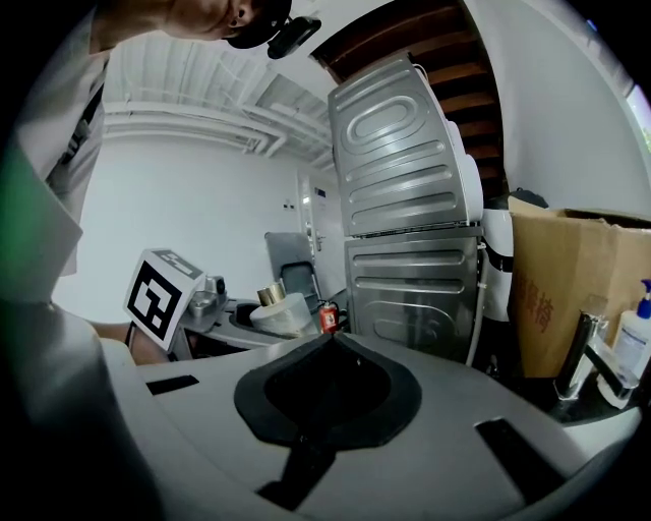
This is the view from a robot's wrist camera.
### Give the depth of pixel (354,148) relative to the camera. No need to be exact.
about 0.57 metres

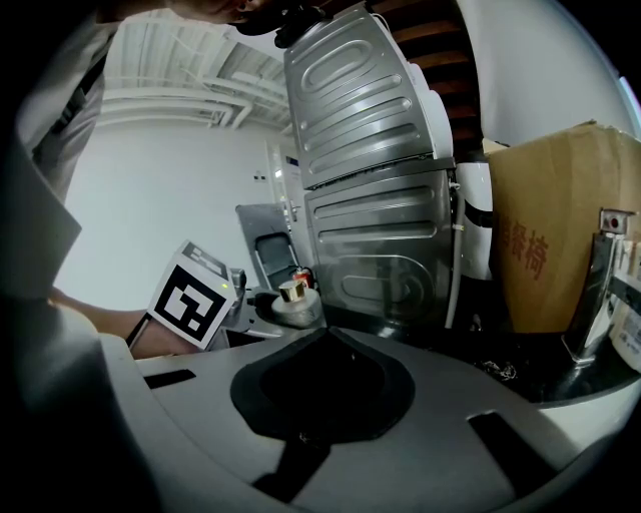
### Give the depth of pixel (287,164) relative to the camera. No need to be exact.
about 2.12 metres

